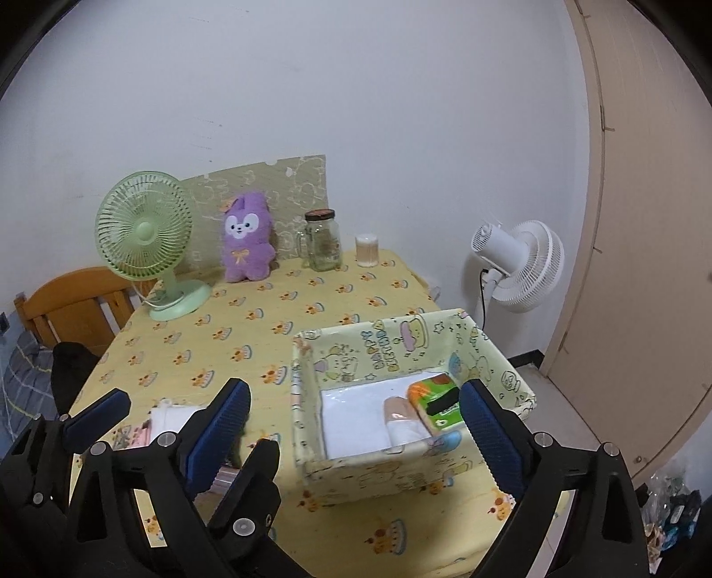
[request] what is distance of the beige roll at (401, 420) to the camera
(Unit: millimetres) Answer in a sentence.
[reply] Looking through the camera, the beige roll at (401, 420) is about 275 millimetres away.
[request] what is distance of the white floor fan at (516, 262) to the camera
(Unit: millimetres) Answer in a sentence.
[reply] Looking through the camera, the white floor fan at (516, 262) is about 669 millimetres away.
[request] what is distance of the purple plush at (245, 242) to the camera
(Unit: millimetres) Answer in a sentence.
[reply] Looking through the camera, the purple plush at (245, 242) is about 608 millimetres away.
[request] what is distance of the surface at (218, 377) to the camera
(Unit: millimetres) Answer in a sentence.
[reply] Looking through the camera, the surface at (218, 377) is about 366 millimetres away.
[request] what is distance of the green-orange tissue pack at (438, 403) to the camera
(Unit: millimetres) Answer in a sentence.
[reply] Looking through the camera, the green-orange tissue pack at (438, 403) is about 276 millimetres away.
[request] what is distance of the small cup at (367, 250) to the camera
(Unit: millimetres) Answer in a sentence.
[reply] Looking through the camera, the small cup at (367, 250) is about 658 millimetres away.
